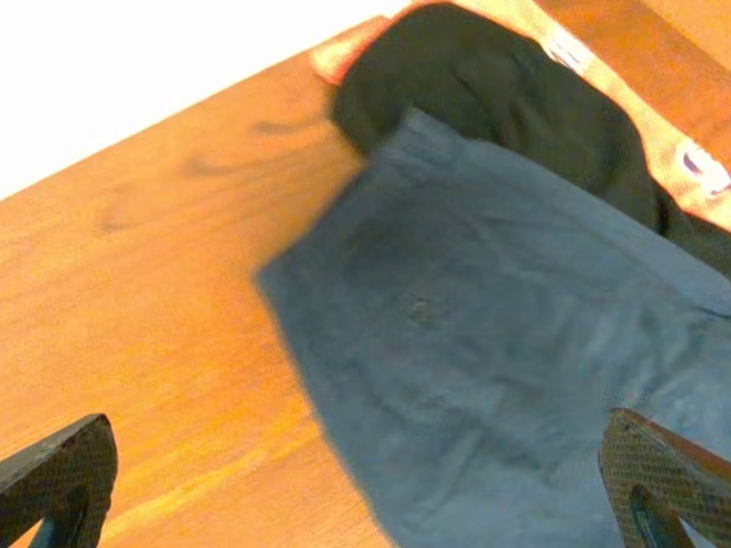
Q1. From the viewpoint of this shot, is point <430, 125> under 30 cm away?
A1. no

Q2. Determine the distance from point <657, 509> to point <430, 125>. Measure in cm.
A2. 35.9 cm

Q3. what depth is point <475, 454> at
Measure in cm.
A3. 31.6 cm

Q4. Point <19, 67> — depth? Measure in cm.
A4. 35.9 cm

Q5. Give me the depth of point <657, 509>. Measure in cm.
A5. 7.7 cm

Q6. how about point <206, 347>, is it farther than 90 cm from the camera
A6. no

Q7. How far off is point <510, 350> from whoever took this picture? Measure in cm.
A7. 33.6 cm

